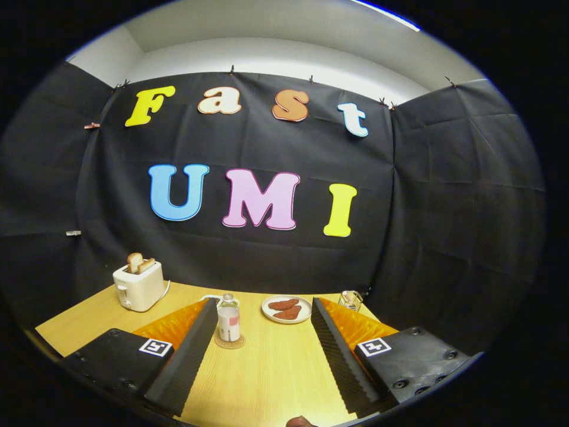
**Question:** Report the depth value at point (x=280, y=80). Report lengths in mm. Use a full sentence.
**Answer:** The depth of point (x=280, y=80) is 879 mm.

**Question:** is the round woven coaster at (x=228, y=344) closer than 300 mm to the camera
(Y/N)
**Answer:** N

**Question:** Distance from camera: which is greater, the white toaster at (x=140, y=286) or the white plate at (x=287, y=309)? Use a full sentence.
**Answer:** Comparing the white plate at (x=287, y=309) and the white toaster at (x=140, y=286), the more distant object is the white plate.

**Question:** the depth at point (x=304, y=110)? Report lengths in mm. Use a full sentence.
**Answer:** The camera is separated from point (x=304, y=110) by 913 mm.

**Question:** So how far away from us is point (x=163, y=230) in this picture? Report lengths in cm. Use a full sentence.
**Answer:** From the lens, point (x=163, y=230) is about 80.0 cm away.

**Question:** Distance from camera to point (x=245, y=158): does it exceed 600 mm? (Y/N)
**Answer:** Y

